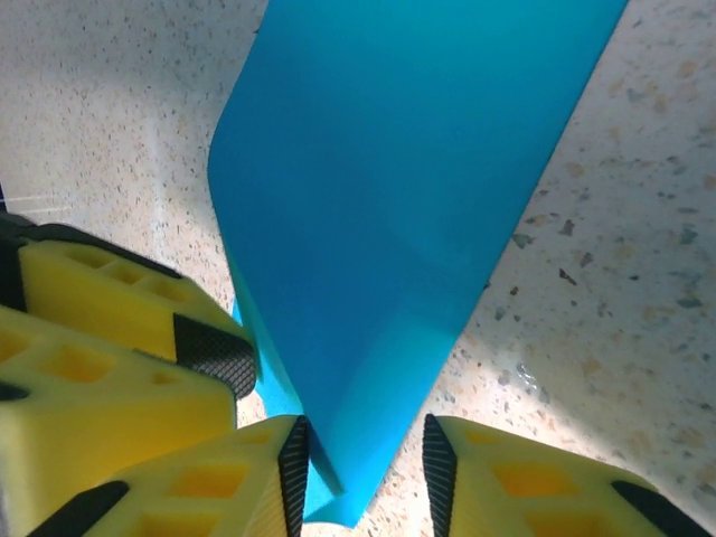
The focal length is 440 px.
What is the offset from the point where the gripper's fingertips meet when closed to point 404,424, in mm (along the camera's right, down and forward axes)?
(12, 11, 38)

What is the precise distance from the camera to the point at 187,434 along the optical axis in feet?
0.27

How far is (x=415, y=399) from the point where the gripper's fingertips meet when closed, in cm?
3.6

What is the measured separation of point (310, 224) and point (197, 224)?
0.266 ft

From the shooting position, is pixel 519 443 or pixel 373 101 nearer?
pixel 519 443

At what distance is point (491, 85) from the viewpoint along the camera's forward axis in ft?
0.30

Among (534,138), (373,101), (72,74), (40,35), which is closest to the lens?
(534,138)

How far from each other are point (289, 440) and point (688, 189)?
0.263 feet

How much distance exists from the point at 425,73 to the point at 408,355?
72 millimetres

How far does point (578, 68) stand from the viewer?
0.260ft

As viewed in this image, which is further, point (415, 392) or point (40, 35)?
point (40, 35)

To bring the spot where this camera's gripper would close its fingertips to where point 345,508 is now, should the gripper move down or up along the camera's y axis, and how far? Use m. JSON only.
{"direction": "down", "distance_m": 0.047}

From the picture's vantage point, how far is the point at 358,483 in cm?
14.9

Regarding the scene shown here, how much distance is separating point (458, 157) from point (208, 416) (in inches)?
3.02

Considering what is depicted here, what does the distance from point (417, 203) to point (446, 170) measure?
0.01m

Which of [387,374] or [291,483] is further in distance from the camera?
[387,374]

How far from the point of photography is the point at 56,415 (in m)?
0.06

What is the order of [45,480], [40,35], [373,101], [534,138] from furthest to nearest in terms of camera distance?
[40,35]
[373,101]
[534,138]
[45,480]

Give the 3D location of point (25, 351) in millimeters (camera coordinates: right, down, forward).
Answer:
(-57, 13, 74)

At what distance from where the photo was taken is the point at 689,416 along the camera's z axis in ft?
0.26

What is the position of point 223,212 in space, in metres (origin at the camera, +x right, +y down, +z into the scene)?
(-0.054, -0.024, 0.174)

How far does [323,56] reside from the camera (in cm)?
12.1

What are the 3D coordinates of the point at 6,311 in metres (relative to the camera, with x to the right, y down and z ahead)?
(-0.064, 0.007, 0.079)

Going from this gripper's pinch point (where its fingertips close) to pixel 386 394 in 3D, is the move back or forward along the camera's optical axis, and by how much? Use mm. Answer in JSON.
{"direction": "forward", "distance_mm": 38}

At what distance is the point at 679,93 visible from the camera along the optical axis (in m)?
0.07

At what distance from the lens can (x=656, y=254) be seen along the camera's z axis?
0.08 m

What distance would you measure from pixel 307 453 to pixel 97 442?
0.134ft
